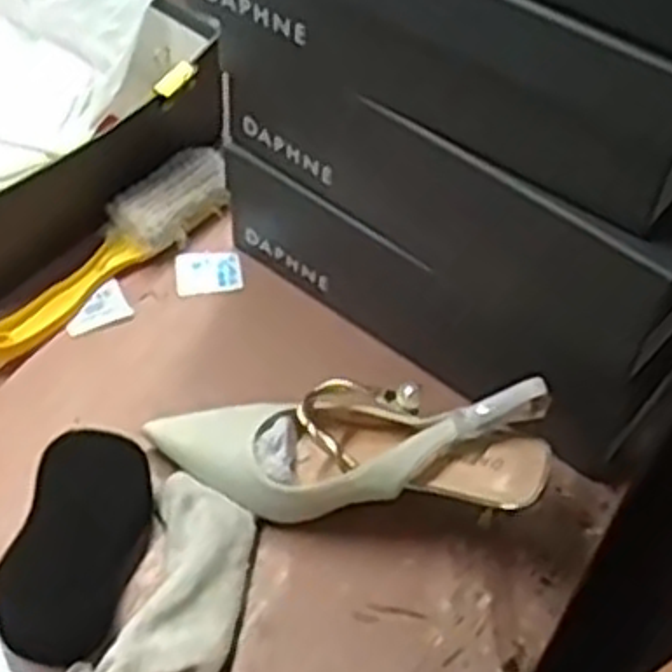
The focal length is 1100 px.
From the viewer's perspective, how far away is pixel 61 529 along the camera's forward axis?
60.9 cm

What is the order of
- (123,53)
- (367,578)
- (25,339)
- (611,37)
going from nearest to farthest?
(611,37) < (367,578) < (25,339) < (123,53)

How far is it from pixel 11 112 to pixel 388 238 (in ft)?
1.075

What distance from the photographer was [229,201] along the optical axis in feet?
2.505

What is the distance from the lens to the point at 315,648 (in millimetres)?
598

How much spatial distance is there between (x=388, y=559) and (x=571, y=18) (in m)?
0.317

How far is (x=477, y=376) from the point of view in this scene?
0.690 meters

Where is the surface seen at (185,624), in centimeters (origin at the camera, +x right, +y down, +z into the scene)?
(-8.0, 15.3, 58.2)

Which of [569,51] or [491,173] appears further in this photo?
[491,173]

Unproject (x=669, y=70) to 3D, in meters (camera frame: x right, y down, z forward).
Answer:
(0.138, -0.110, 0.466)

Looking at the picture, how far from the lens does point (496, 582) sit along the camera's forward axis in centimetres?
63.0

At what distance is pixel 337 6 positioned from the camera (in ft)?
1.803

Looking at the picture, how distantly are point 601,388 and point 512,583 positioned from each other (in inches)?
4.76

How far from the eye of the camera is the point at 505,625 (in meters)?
0.617

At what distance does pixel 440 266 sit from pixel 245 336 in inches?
6.36

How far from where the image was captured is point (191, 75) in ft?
2.416

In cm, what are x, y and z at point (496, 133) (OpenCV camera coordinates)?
(7.7, -9.8, 53.8)

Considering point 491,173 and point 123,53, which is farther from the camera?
point 123,53

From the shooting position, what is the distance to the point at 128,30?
30.98 inches

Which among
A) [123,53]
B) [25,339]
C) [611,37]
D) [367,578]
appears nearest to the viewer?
[611,37]

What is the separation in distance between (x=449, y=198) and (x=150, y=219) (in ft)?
0.762

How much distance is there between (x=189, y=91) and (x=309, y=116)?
0.155m

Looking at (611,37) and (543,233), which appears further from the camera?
(543,233)
